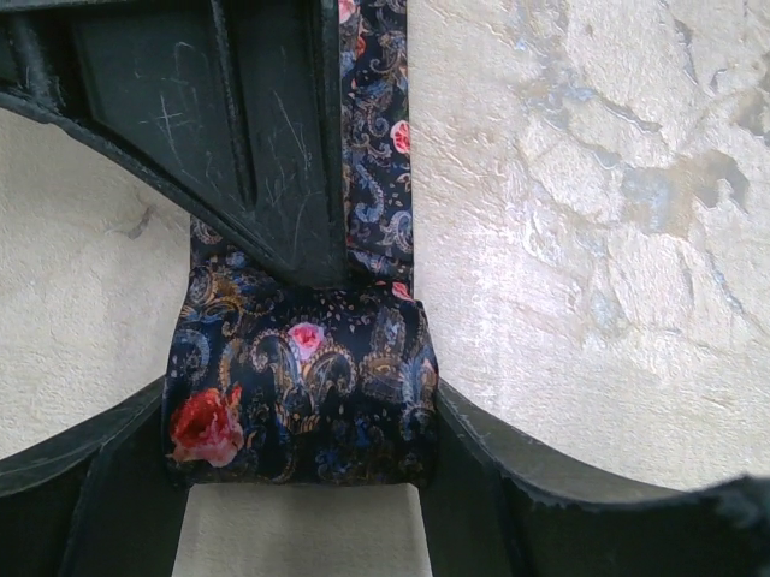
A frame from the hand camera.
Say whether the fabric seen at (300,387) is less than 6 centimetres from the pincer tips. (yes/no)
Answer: yes
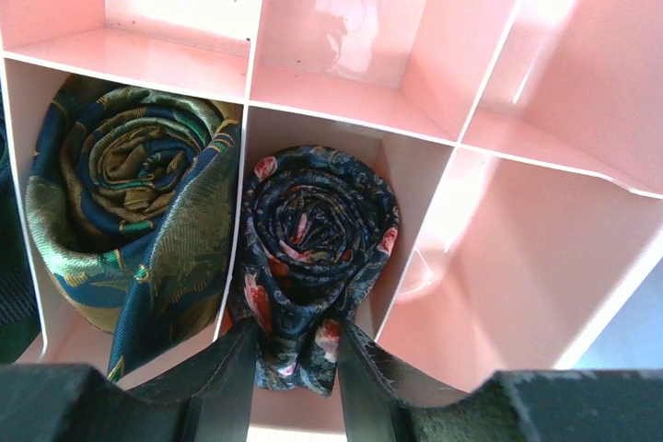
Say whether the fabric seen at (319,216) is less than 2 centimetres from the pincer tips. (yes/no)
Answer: no
